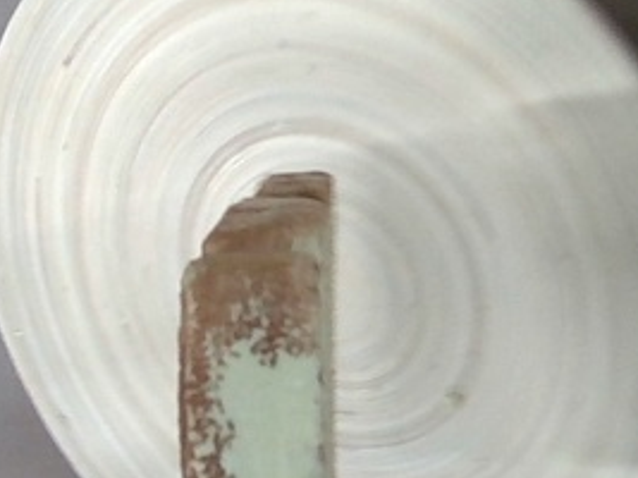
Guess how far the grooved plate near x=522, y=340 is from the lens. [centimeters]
Roughly 30.6 cm.
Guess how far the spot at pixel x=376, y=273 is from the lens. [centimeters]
Roughly 32.8 cm.
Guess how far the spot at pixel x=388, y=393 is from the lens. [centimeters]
Roughly 34.3 cm.
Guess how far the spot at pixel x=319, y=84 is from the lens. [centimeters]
Roughly 31.5 cm.
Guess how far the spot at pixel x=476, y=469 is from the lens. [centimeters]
Roughly 33.4 cm.
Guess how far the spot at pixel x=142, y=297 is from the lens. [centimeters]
Roughly 38.8 cm.
